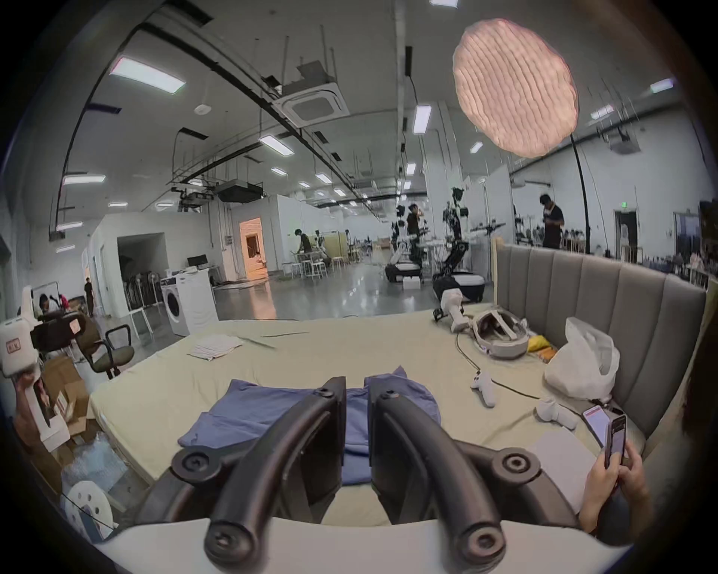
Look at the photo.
distance between point column 432, row 299 and point column 476, row 216 (feet) ... 6.6
dist point column 190, row 290 to point column 189, row 303 (feet) ... 0.6
measured depth of point column 432, row 299 (feet) ... 9.9
